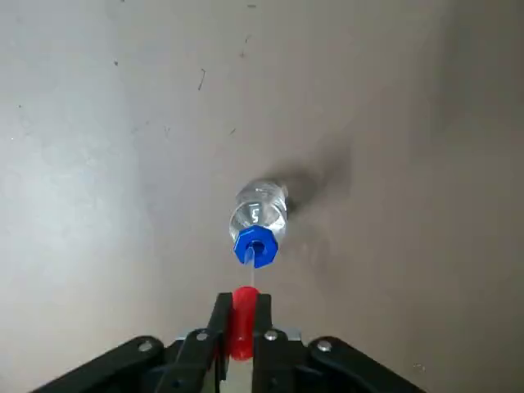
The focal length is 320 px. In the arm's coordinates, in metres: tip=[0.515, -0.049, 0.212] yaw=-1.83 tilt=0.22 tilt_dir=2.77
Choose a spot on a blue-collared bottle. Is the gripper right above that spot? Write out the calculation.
Blue-collared bottle: at (258, 214)
Spot straight below the gripper: (258, 202)
Offset right in the image ~ 0.001 m
Offset up in the image ~ -0.006 m
Image right, in the arm's axes = (cos(yaw), sin(yaw)) = (cos(-1.83), sin(-1.83)) = (-0.256, -0.967)
Image up, in the arm's axes = (-sin(yaw), cos(yaw)) = (0.967, -0.256)
Move = offset right * image right + offset up * image up = 0.001 * (-0.256, -0.967) + (-0.006) * (0.967, -0.256) = (-0.006, 0.001) m
Target = tip + move = (0.515, -0.049) + (-0.006, 0.001) = (0.509, -0.048) m
Distance to move = sqrt((-0.006)**2 + 0.001**2) = 0.006 m
Lined up (within 0.02 m)? 0.006 < 0.02, so yes
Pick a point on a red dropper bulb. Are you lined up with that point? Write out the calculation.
Red dropper bulb: at (242, 324)
Spot straight below the gripper: (258, 202)
Offset right in the image ~ 0.001 m
Offset up in the image ~ 0.009 m, ignoring height (the point only appears below the landing spot because of the viewpoint)
Image right, in the arm's axes = (cos(yaw), sin(yaw)) = (cos(-1.83), sin(-1.83)) = (-0.256, -0.967)
Image up, in the arm's axes = (-sin(yaw), cos(yaw)) = (0.967, -0.256)
Move = offset right * image right + offset up * image up = 0.001 * (-0.256, -0.967) + 0.009 * (0.967, -0.256) = (0.008, -0.003) m
Target = tip + move = (0.515, -0.049) + (0.008, -0.003) = (0.523, -0.052) m
Distance to move = sqrt(0.008**2 + (-0.003)**2) = 0.009 m
Lined up (within 0.02 m)? 0.009 < 0.02, so yes
